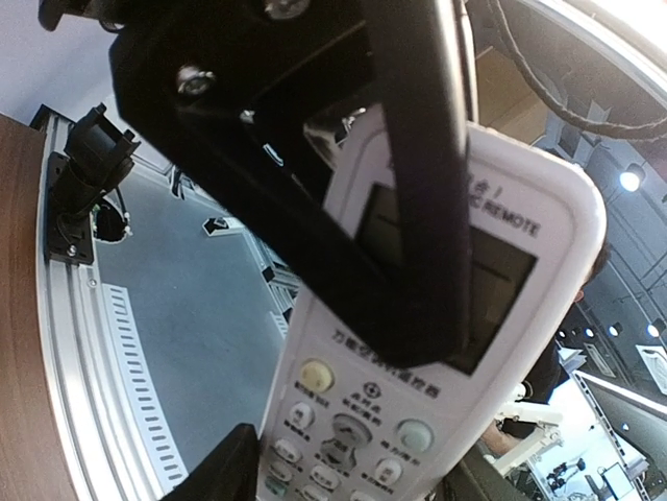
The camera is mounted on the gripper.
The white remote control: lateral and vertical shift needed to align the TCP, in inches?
Move 0.1 inches to the right and 0.8 inches up.
